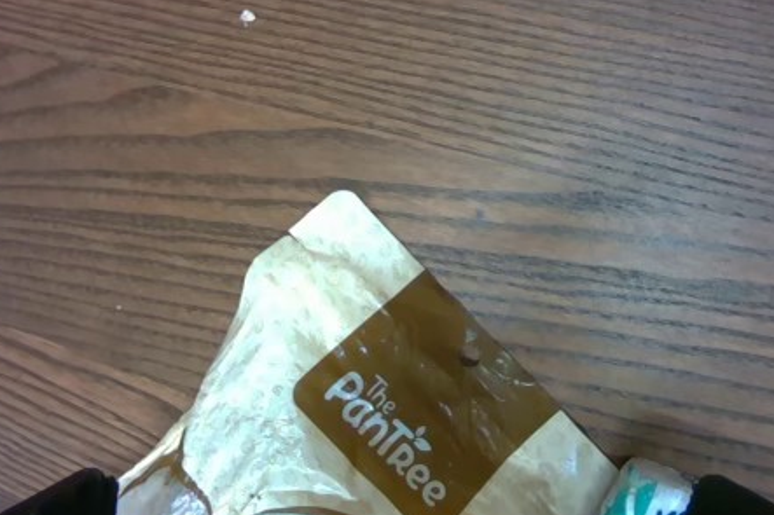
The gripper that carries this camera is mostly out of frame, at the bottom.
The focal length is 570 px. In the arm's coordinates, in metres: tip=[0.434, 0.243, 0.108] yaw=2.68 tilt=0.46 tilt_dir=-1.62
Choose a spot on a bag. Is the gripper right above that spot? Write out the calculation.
Bag: pixel (387, 419)
Going straight down, the gripper lands at: (475, 389)
Gap right in the picture ≈ -0.028 m
Gap up in the picture ≈ -0.008 m
Picture right, in the arm's axes = (cos(yaw), sin(yaw)) = (cos(2.68), sin(2.68)) = (-0.895, 0.445)
Picture up, in the arm's axes = (-sin(yaw), cos(yaw)) = (-0.445, -0.895)
Move = gap right * picture right + gap up * picture up = -0.028 * (-0.895, 0.445) + (-0.008) * (-0.445, -0.895) = (0.029, -0.005) m
Target = tip + move = (0.434, 0.243) + (0.029, -0.005) = (0.463, 0.238) m
Length of the move = sqrt(0.029^2 + (-0.005)^2) = 0.029 m
Lined up (within 0.02 m)? 0.029 >= 0.02, so no
